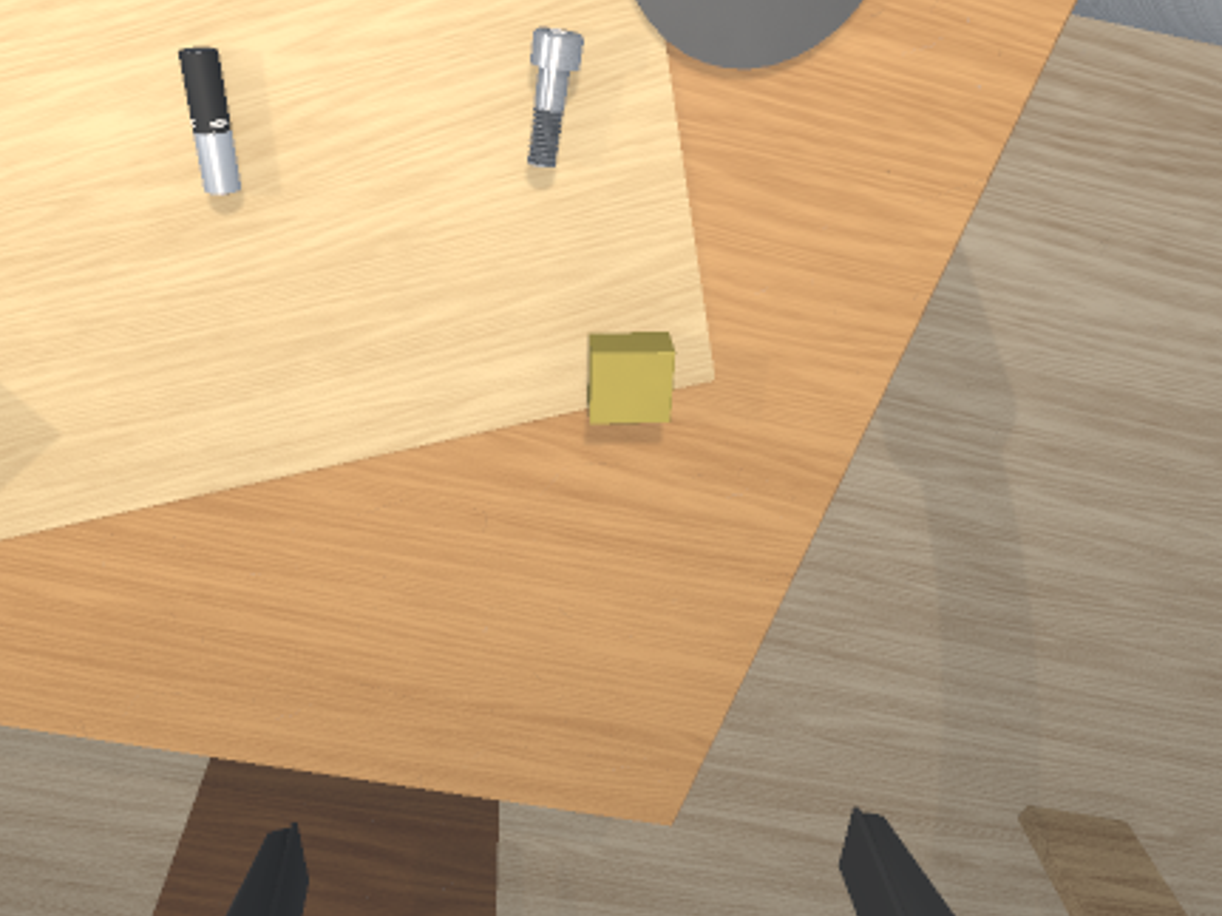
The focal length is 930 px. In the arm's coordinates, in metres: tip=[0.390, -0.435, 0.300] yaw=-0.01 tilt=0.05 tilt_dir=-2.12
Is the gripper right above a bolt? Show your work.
Bolt: at (551, 89)
Where the gripper would land: (544, 227)
Error right in the picture: about 0.002 m
Error up in the picture: about 0.055 m
Picture right, in the arm's axes = (cos(yaw), sin(yaw)) = (cos(-0.01), sin(-0.01)) = (1.000, -0.010)
Picture up, in the arm's axes = (-sin(yaw), cos(yaw)) = (0.010, 1.000)
Move = error right * picture right + error up * picture up = 0.002 * (1.000, -0.010) + 0.055 * (0.010, 1.000) = (0.003, 0.055) m
New position = tip + move = (0.390, -0.435) + (0.003, 0.055) = (0.393, -0.380) m
Length of the move = sqrt(0.003^2 + 0.055^2) = 0.055 m
Lined up (within 0.02 m)? 0.055 >= 0.02, so no
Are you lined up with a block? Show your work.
Block: at (630, 378)
Where the gripper would land: (544, 227)
Error right in the picture: about 0.038 m
Error up in the picture: about -0.058 m
Picture right, in the arm's axes = (cos(yaw), sin(yaw)) = (cos(-0.01), sin(-0.01)) = (1.000, -0.010)
Picture up, in the arm's axes = (-sin(yaw), cos(yaw)) = (0.010, 1.000)
Move = error right * picture right + error up * picture up = 0.038 * (1.000, -0.010) + (-0.058) * (0.010, 1.000) = (0.037, -0.058) m
New position = tip + move = (0.390, -0.435) + (0.037, -0.058) = (0.427, -0.493) m
Length of the move = sqrt(0.037^2 + (-0.058)^2) = 0.069 m
Lined up (within 0.02 m)? 0.069 >= 0.02, so no
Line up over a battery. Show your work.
Battery: at (211, 120)
Where the gripper would land: (544, 227)
Error right in the picture: about -0.124 m
Error up in the picture: about 0.045 m
Picture right, in the arm's axes = (cos(yaw), sin(yaw)) = (cos(-0.01), sin(-0.01)) = (1.000, -0.010)
Picture up, in the arm's axes = (-sin(yaw), cos(yaw)) = (0.010, 1.000)
Move = error right * picture right + error up * picture up = -0.124 * (1.000, -0.010) + 0.045 * (0.010, 1.000) = (-0.124, 0.046) m
New position = tip + move = (0.390, -0.435) + (-0.124, 0.046) = (0.266, -0.389) m
Length of the move = sqrt((-0.124)^2 + 0.046^2) = 0.132 m
Lined up to begin with (within 0.02 m)? 0.132 >= 0.02, so no
